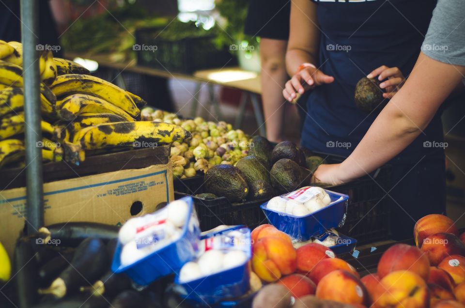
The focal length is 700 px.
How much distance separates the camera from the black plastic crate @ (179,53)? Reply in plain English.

Seen from the camera, the black plastic crate @ (179,53) lies at a depth of 11.8 ft.

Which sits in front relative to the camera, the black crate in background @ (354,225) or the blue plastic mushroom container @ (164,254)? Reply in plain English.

Between the black crate in background @ (354,225) and the blue plastic mushroom container @ (164,254), the lens is nearest to the blue plastic mushroom container.

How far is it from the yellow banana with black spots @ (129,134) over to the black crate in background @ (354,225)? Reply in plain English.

distance from the yellow banana with black spots @ (129,134) to the black crate in background @ (354,225) is roughly 1.8 ft

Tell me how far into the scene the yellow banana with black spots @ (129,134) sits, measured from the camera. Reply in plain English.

The yellow banana with black spots @ (129,134) lies at roughly 4.7 ft from the camera.

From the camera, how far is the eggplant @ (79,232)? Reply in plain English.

In this image, the depth of the eggplant @ (79,232) is roughly 4.2 ft.

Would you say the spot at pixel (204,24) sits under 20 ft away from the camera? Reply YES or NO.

YES

